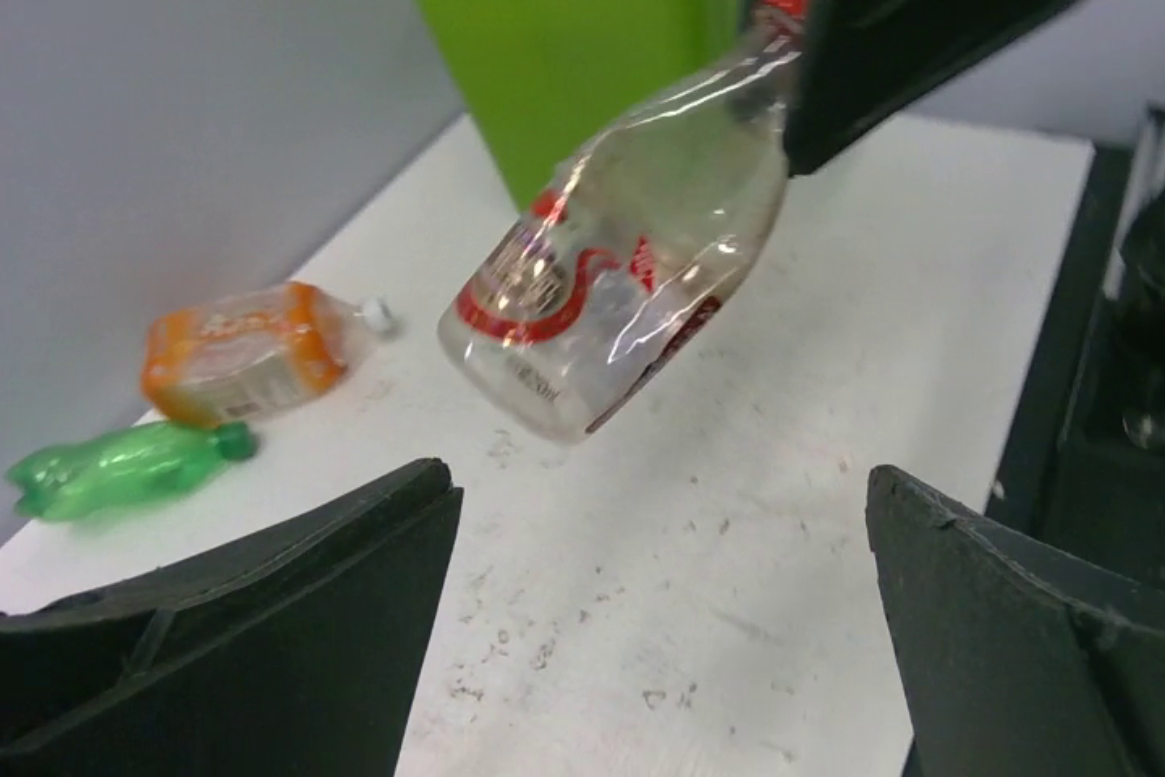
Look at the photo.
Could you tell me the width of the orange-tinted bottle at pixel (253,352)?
0.109 m
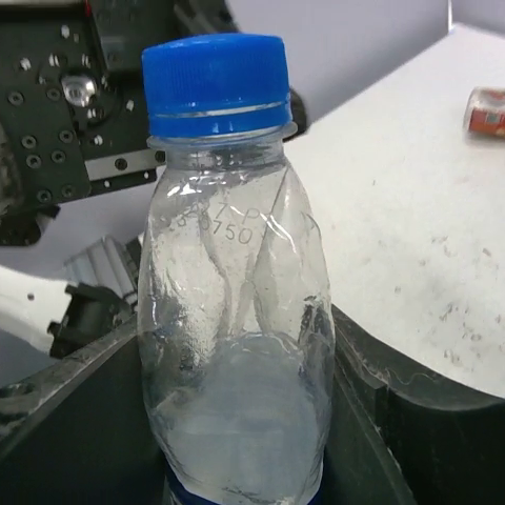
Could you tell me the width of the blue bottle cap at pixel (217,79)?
0.017 m
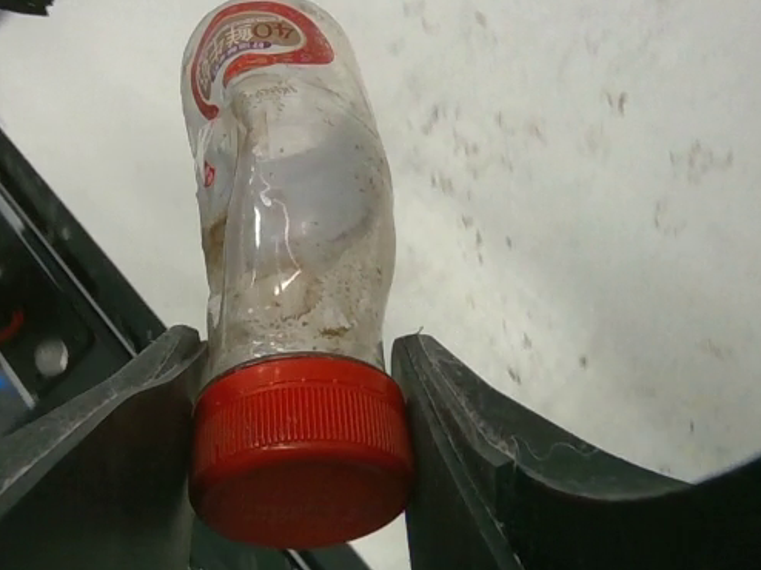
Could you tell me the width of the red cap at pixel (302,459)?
0.036 m
